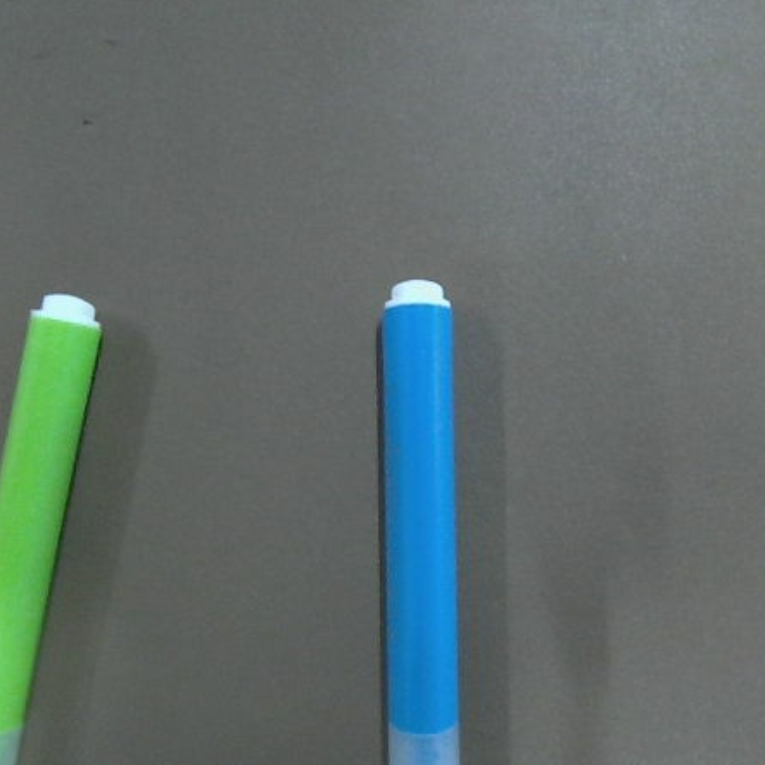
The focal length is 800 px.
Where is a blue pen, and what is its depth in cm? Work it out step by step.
Location: (420, 508)
Edge pixels: (385, 535), (454, 534)
Apparent size = √((454 − 385)² + (535 − 534)²) = 69 px
True size ≈ 1.5 cm
Distance = focal length × true size ÷ apparent size = 800 × 1.5 ÷ 69 = 17.4 cm
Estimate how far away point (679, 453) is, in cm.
18.5
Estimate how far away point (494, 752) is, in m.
0.181
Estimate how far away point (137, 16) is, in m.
0.200
